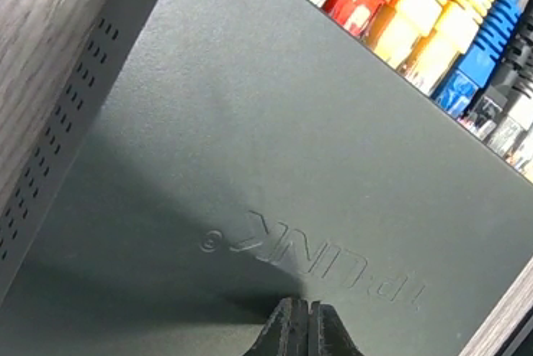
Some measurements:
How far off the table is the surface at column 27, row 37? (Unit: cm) ~0.0 cm.
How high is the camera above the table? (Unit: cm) ~12.8 cm.
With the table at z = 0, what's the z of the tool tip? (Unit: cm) ~2.8 cm.
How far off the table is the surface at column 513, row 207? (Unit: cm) ~2.9 cm.
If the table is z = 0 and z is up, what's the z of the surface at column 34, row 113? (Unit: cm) ~0.0 cm.
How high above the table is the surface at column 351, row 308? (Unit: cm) ~2.7 cm.
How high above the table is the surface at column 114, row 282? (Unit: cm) ~2.6 cm.
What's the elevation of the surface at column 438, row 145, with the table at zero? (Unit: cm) ~2.9 cm.
